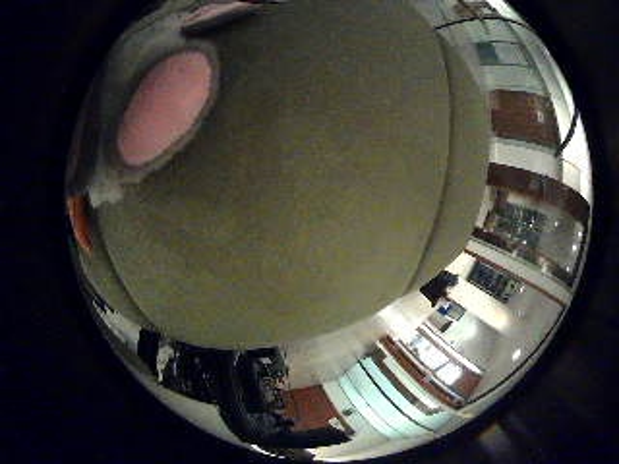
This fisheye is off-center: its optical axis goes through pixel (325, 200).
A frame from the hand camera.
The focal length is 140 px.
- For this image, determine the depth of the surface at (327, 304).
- 17.6 cm.
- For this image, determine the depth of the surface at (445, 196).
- 23.7 cm.
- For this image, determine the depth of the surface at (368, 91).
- 12.0 cm.
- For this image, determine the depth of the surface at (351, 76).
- 10.9 cm.
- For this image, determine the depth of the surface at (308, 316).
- 16.8 cm.
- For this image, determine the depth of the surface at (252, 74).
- 7.9 cm.
